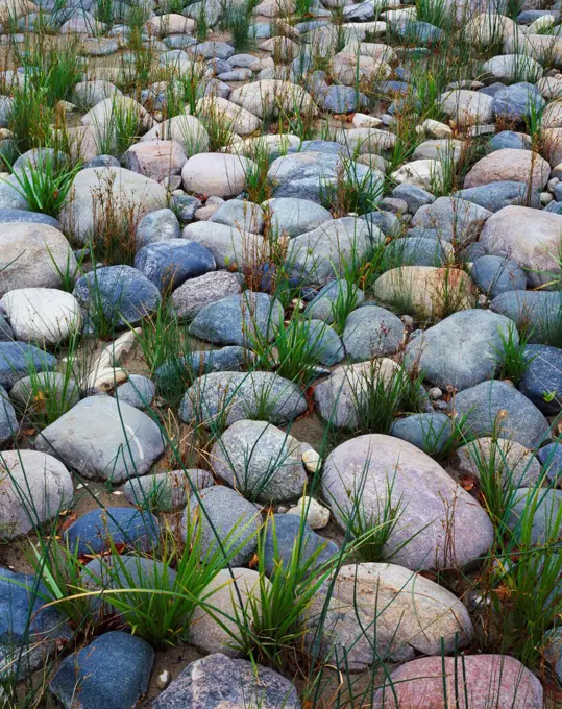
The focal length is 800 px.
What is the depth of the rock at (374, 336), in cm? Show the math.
Endpoints: (342, 334), (405, 333)
Real size ≈ 22.4 cm
Size in the image = sqrt((405 - 342)^2 + (334 - 333)^2) = 63 px
Depth = focal length * real size / size in the image = 800 * 22.4 / 63 = 284.4 cm
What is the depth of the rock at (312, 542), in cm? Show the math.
Endpoints: (262, 549), (338, 549)
Real size ≈ 19.6 cm
Size in the image = 338 - 262 = 76 px
Depth = focal length * real size / size in the image = 800 * 19.6 / 76 = 206.3 cm
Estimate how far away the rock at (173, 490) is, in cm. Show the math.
Endpoints: (125, 497), (214, 482)
Real size ≈ 24.6 cm
Size in the image = sqrt((214 - 125)^2 + (497 - 482)^2) = 90 px
Depth = focal length * real size / size in the image = 800 * 24.6 / 90 = 218.7 cm
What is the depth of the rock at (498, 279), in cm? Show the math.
Endpoints: (471, 275), (526, 276)
Real size ≈ 21.9 cm
Size in the image = sqrt((526 - 471)^2 + (276 - 275)^2) = 55 px
Depth = focal length * real size / size in the image = 800 * 21.9 / 55 = 318.5 cm
